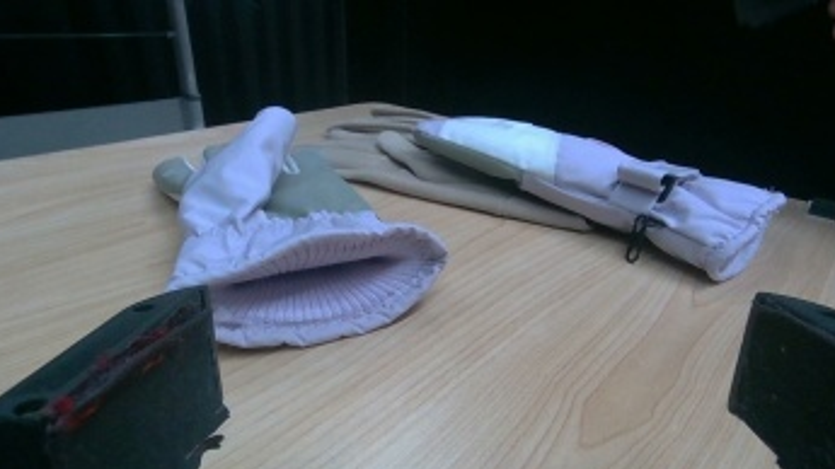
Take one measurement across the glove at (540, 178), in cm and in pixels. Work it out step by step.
True size ≈ 22.7 cm
Opposite edges: (419, 143), (758, 242)
Size in pixels = √((758 - 419)² + (242 - 143)²) = 353 px
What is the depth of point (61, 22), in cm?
116.2
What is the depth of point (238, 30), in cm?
123.2
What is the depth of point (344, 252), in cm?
22.2
